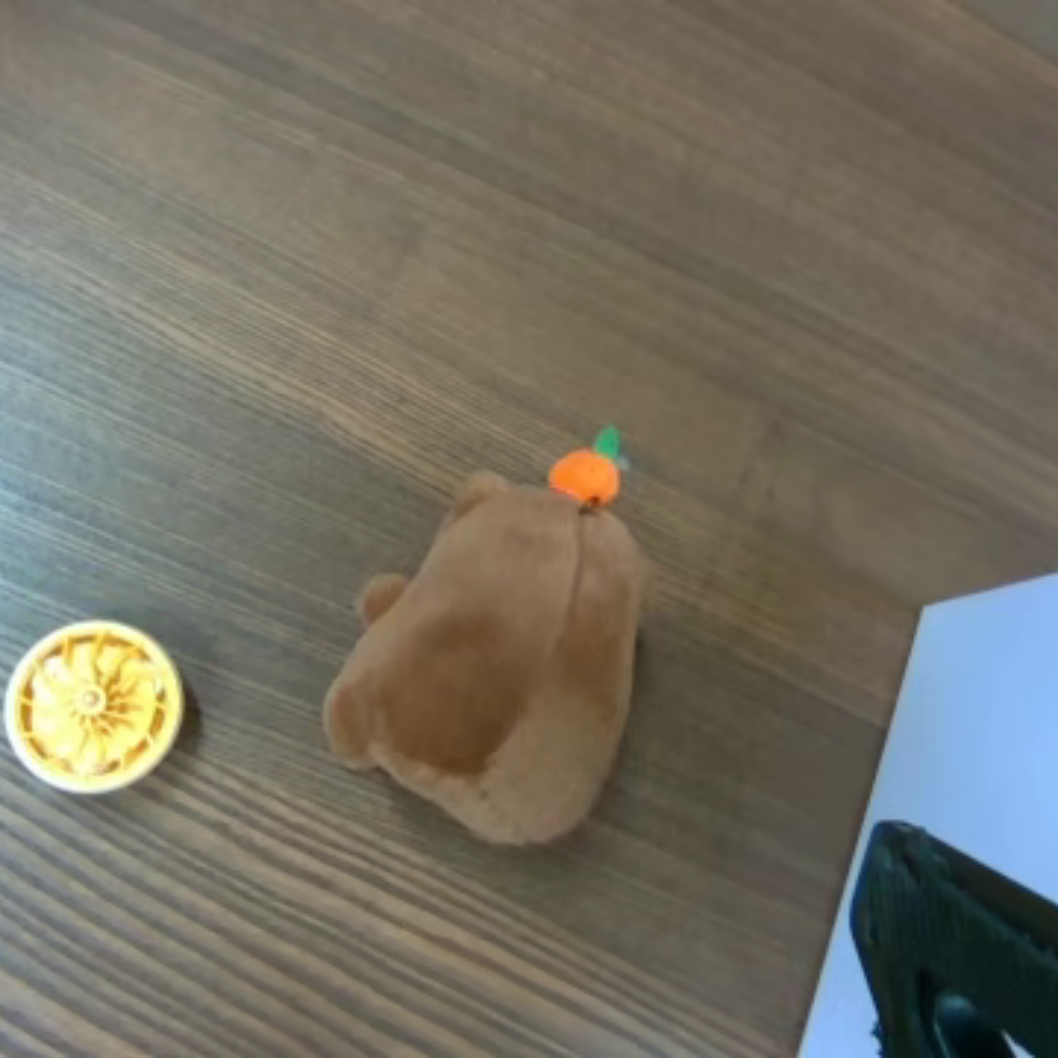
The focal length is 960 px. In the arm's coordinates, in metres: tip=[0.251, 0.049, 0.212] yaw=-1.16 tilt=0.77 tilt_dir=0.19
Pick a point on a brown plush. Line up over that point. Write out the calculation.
Brown plush: at (477, 703)
Where the gripper would land: (246, 832)
Gap right in the image ≈ 0.053 m
Gap up in the image ≈ 0.035 m
Image right, in the arm's axes = (cos(yaw), sin(yaw)) = (cos(-1.16), sin(-1.16)) = (0.399, -0.917)
Image up, in the arm's axes = (-sin(yaw), cos(yaw)) = (0.917, 0.399)
Move = gap right · image right + gap up · image up = 0.053 · (0.399, -0.917) + 0.035 · (0.917, 0.399) = (0.053, -0.035) m
Target = tip + move = (0.251, 0.049) + (0.053, -0.035) = (0.304, 0.014) m
Length of the move = √(0.053² + (-0.035)²) = 0.064 m
Lined up to begin with (within 0.02 m)? 0.064 ≥ 0.02, so no
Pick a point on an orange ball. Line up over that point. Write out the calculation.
Orange ball: at (583, 474)
Where the gripper would land: (246, 832)
Gap right in the image ≈ 0.100 m
Gap up in the image ≈ 0.115 m
Image right, in the arm's axes = (cos(yaw), sin(yaw)) = (cos(-1.16), sin(-1.16)) = (0.399, -0.917)
Image up, in the arm's axes = (-sin(yaw), cos(yaw)) = (0.917, 0.399)
Move = gap right · image right + gap up · image up = 0.100 · (0.399, -0.917) + 0.115 · (0.917, 0.399) = (0.145, -0.046) m
Target = tip + move = (0.251, 0.049) + (0.145, -0.046) = (0.396, 0.003) m
Length of the move = √(0.145² + (-0.046)²) = 0.152 m
Lined up to begin with (within 0.02 m)? 0.152 ≥ 0.02, so no
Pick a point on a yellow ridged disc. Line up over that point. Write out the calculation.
Yellow ridged disc: at (92, 695)
Where the gripper would land: (246, 832)
Gap right in the image ≈ -0.050 m
Gap up in the image ≈ 0.039 m
Image right, in the arm's axes = (cos(yaw), sin(yaw)) = (cos(-1.16), sin(-1.16)) = (0.399, -0.917)
Image up, in the arm's axes = (-sin(yaw), cos(yaw)) = (0.917, 0.399)
Move = gap right · image right + gap up · image up = -0.050 · (0.399, -0.917) + 0.039 · (0.917, 0.399) = (0.016, 0.061) m
Target = tip + move = (0.251, 0.049) + (0.016, 0.061) = (0.267, 0.110) m
Length of the move = √(0.016² + 0.061²) = 0.063 m
Lined up to begin with (within 0.02 m)? 0.063 ≥ 0.02, so no
